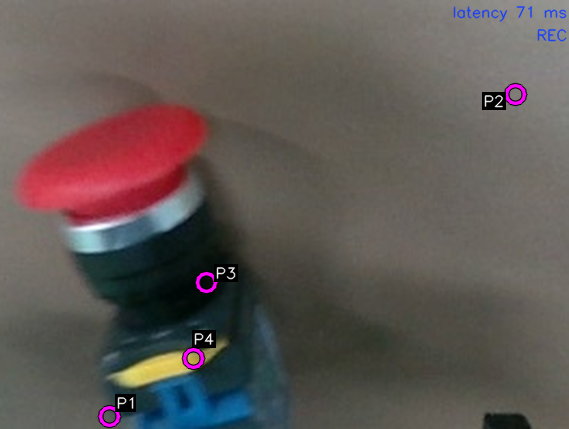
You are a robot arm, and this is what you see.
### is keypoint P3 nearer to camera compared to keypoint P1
Yes

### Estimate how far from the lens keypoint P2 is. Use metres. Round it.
0.18

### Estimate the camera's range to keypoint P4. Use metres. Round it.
0.17

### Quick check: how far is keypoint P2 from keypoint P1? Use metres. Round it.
0.13

